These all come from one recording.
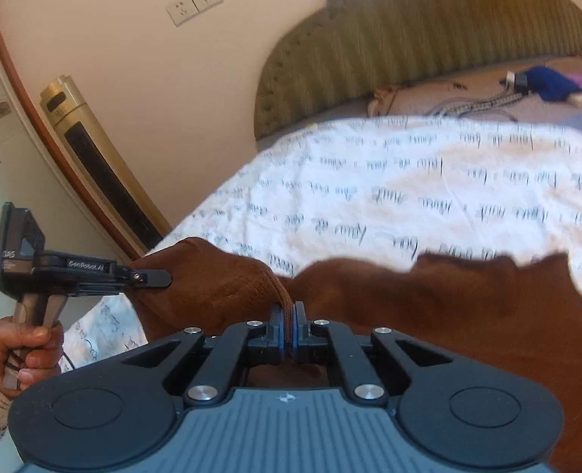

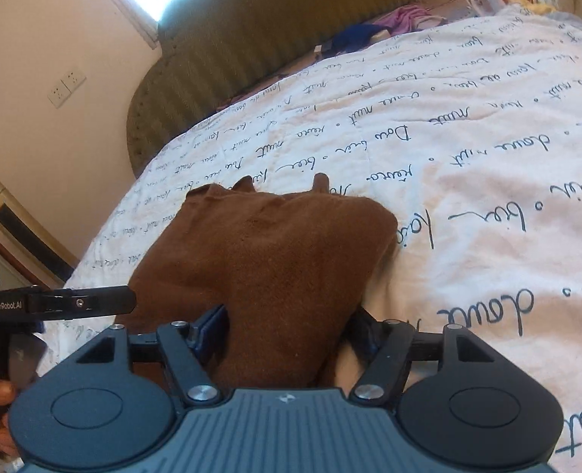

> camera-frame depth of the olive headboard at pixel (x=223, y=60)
About 949mm.
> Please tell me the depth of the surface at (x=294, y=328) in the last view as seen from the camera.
Its depth is about 115mm.
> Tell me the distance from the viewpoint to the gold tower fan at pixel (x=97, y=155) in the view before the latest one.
About 684mm.
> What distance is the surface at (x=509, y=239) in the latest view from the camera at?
Looks like 119mm.
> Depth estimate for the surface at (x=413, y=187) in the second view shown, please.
Its depth is about 189mm.
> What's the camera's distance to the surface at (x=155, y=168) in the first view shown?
About 910mm from the camera.
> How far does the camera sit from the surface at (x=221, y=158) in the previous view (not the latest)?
Somewhere near 956mm.
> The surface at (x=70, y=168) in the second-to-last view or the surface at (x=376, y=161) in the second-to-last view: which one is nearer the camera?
Should be the surface at (x=376, y=161) in the second-to-last view.
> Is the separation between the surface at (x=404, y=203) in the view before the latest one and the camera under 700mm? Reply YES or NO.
YES.
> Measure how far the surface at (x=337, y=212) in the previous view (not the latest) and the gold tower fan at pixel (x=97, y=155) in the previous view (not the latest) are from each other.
I'd say 744mm.
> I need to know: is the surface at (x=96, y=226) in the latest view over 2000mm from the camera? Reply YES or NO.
NO.
